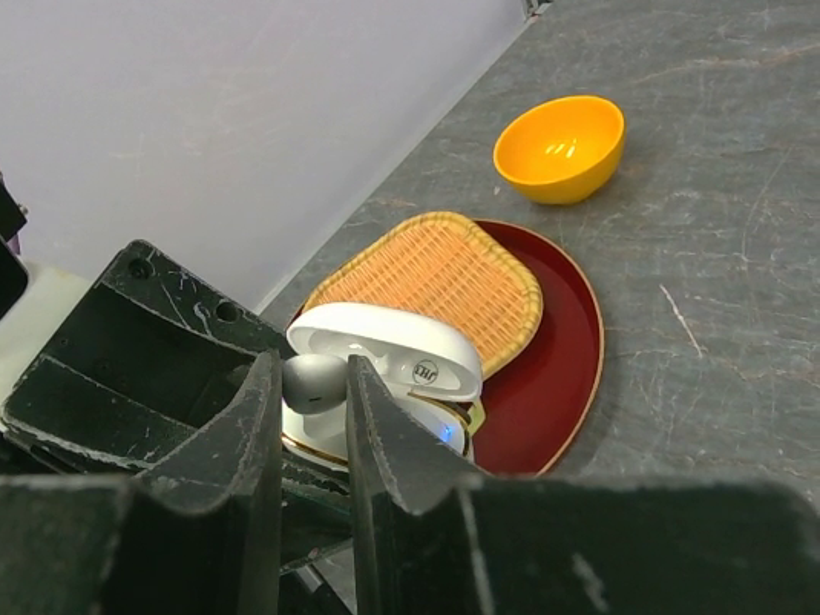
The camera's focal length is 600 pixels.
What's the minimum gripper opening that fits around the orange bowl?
~4.4 inches

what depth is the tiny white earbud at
~5.7 inches

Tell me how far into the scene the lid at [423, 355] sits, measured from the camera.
~5.9 inches

